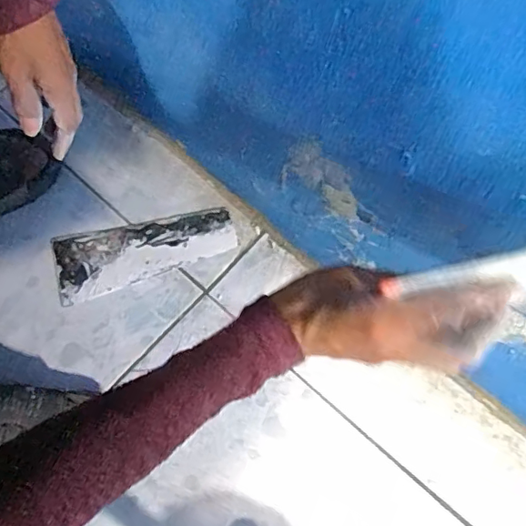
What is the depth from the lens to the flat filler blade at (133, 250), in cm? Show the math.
Opposite edges: (55, 272), (237, 237)
Physical size parallel to the image plane ~ 21.9 cm
Size in the image = sqrt((237 - 55)**2 + (272 - 237)**2) = 185 px
Focal length ~ 520 px
Distance from the camera = focal length * physical size / size in the image = 520 * 21.9 / 185 = 61.6 cm
